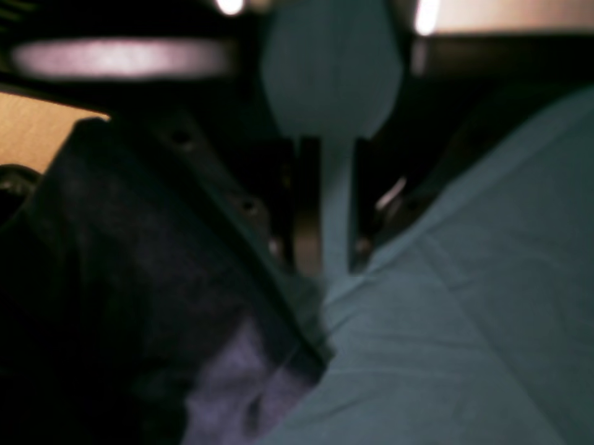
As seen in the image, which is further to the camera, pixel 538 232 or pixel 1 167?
pixel 1 167

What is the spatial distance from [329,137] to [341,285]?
9.6 cm

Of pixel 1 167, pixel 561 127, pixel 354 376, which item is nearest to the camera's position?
pixel 561 127

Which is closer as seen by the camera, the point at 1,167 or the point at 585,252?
the point at 585,252

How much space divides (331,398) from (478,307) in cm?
11.4

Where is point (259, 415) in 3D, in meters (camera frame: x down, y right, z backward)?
(0.117, -0.022, -0.205)

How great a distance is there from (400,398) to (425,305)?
2.56 inches

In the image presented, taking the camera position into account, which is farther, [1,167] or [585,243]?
[1,167]

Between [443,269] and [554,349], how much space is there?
7.9 cm

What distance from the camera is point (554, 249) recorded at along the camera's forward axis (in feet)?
0.591

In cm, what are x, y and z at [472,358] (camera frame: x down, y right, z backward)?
(8.6, 11.0, -19.8)

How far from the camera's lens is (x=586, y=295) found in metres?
0.181

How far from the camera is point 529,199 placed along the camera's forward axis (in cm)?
17.9

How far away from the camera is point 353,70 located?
18.4 cm

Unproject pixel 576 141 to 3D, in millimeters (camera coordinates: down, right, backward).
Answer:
(-45, 155, -170)

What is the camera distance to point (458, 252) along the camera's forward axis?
190 millimetres

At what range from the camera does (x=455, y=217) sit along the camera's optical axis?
187 millimetres

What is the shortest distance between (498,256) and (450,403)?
10.0 centimetres

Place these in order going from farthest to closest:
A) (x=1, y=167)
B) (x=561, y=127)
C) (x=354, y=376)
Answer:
(x=1, y=167) > (x=354, y=376) > (x=561, y=127)

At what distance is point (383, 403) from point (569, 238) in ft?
0.502

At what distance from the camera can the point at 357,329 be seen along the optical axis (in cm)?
20.9

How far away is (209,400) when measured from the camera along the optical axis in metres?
0.211

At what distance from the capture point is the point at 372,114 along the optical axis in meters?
0.186
